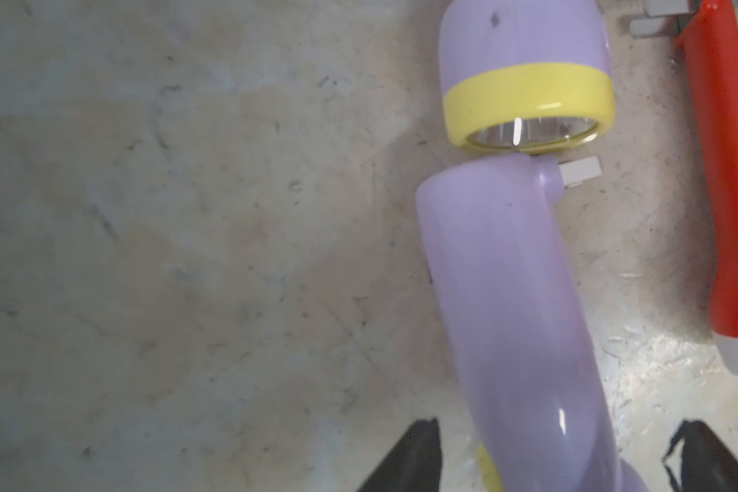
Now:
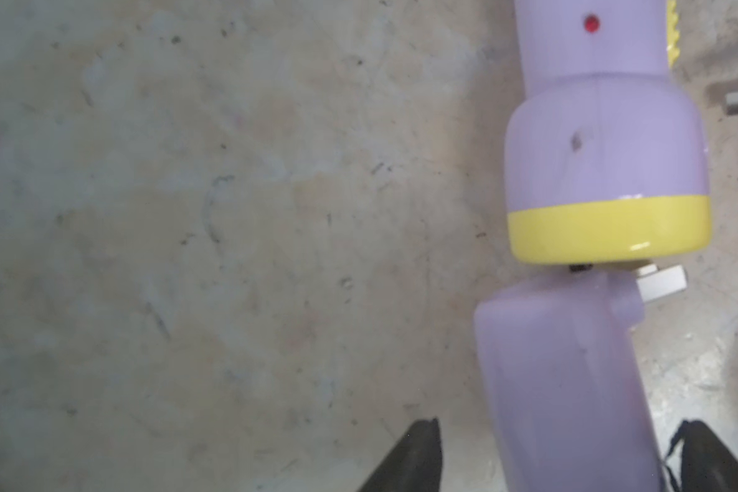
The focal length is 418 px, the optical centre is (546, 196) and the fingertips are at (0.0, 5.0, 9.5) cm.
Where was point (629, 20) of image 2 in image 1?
out of view
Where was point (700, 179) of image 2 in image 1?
[603, 62]
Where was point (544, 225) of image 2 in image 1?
[471, 92]
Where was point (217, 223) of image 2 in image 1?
[165, 131]
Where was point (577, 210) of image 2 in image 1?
[498, 75]
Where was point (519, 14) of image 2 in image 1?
out of view
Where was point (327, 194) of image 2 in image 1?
[275, 104]
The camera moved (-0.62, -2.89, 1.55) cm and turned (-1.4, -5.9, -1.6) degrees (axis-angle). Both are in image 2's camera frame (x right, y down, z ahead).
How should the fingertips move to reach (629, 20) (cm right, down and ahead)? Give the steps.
Same point in image 1: out of view, so can't triangulate
Estimated depth ~ 8.5 cm
Right of the camera ~ 1.7 cm
Down from the camera ~ -3.4 cm
Offset = (right, down, depth) - fingertips = (1.7, -3.4, 8.5) - (0.0, 5.0, 9.5) = (1.7, -8.4, -1.0) cm
Between the fingers? no
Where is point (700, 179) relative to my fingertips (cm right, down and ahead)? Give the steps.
Same point in image 1: (603, 62)
Lens distortion: small
With the camera's turn undone = (603, 62) rotated by (1.4, 5.9, 1.6) degrees = (652, 50)
Shift in y = 50 - 179 = -129 px
Pixels from centre = 50 - 196 = -146 px
Depth = (focal length * move down - pixels from centre * move ahead) / shift = (418 * (-2.89) - (-146) * 1.55) / (-129) = (-1208.02 - (-226.3)) / (-129) = -981.72 / (-129) = 7.6 cm
Right of the camera = (x - centre x) * depth / focal length = (700 - 546) * 7.6 / 418 = 2.8 cm
Down from the camera = (y - centre y) * depth / focal length = (179 - 196) * 7.6 / 418 = -0.3 cm
Offset = (right, down, depth) - fingertips = (2.8, -0.3, 7.6) - (0.0, 5.0, 9.5) = (2.8, -5.3, -1.9) cm
Between the fingers? no
